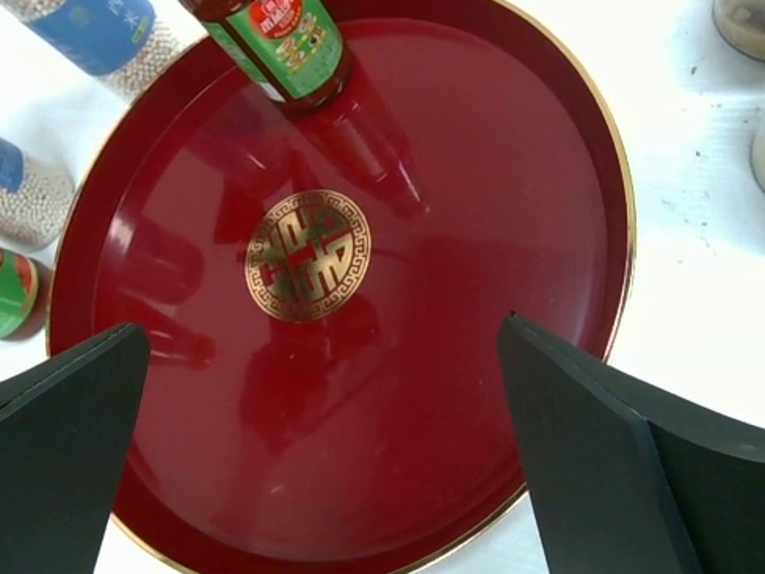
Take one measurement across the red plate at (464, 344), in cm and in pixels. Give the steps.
Actual size ≈ 29.1 cm
Edges: (167, 560), (502, 4)
Apparent size = √((502 − 167)² + (560 − 4)²) = 649 px
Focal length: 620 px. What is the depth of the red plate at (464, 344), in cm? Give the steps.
Distance = focal length × actual size ÷ apparent size = 620 × 29.1 ÷ 649 = 27.8 cm
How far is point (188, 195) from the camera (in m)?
0.356
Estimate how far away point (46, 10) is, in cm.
31.0
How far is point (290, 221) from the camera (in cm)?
32.0
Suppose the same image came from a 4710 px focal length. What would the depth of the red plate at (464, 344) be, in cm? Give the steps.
Distance = focal length × actual size ÷ apparent size = 4710 × 29.1 ÷ 649 = 211.2 cm
